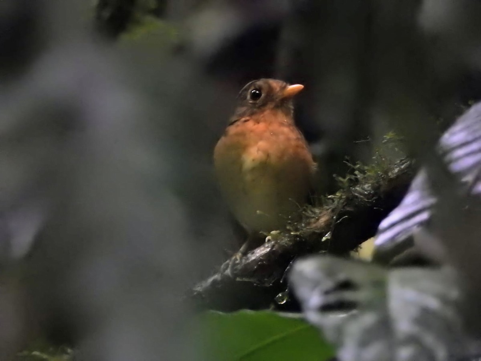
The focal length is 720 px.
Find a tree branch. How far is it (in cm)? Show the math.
Location: (308, 238)
Endpoints: (202, 306), (414, 171)
Span in pixels = sqrt((414 - 202)**2 + (306 - 171)**2) = 251 px
Real span ~ 13.8 cm
Distance from the camera = focal length * real span / span in pixels = 720 * 13.8 / 251 = 39.6 cm
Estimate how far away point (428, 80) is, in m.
0.34
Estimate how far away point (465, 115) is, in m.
0.33
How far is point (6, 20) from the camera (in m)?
0.40
